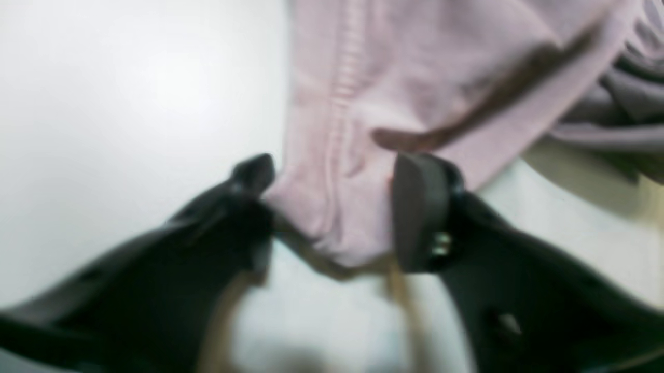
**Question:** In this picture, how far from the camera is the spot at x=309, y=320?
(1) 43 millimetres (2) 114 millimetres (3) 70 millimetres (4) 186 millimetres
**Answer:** (2)

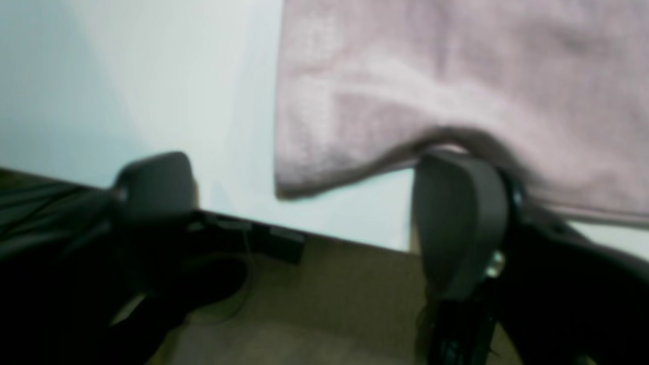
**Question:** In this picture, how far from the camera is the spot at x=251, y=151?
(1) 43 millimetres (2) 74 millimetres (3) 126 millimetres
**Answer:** (3)

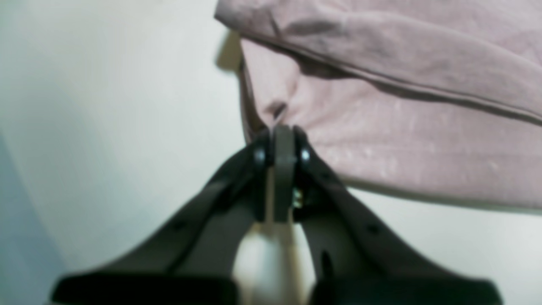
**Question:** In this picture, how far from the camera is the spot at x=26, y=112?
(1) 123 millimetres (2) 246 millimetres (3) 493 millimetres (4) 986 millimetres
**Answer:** (1)

